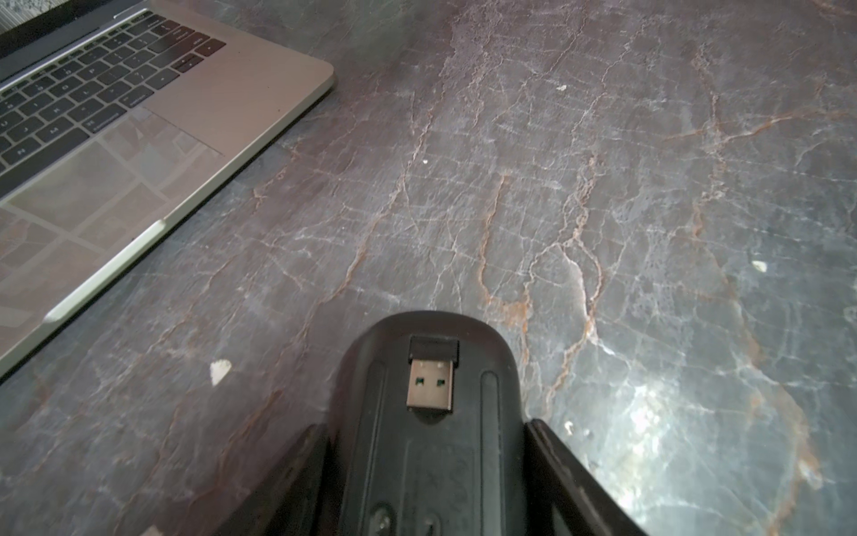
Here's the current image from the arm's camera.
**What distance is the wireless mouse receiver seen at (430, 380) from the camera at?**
85 millimeters

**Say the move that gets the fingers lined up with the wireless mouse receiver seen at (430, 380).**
1 millimeter right, then 22 millimeters up

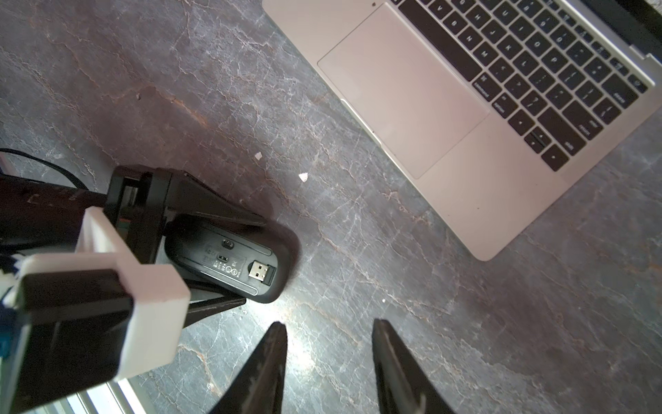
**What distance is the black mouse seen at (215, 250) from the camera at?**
192 millimeters

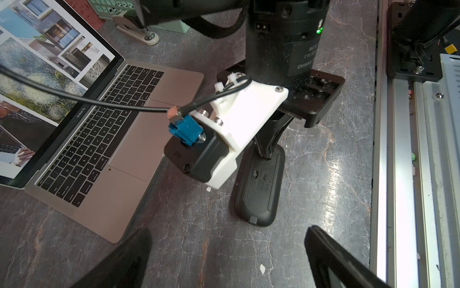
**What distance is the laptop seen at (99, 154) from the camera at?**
286 millimeters

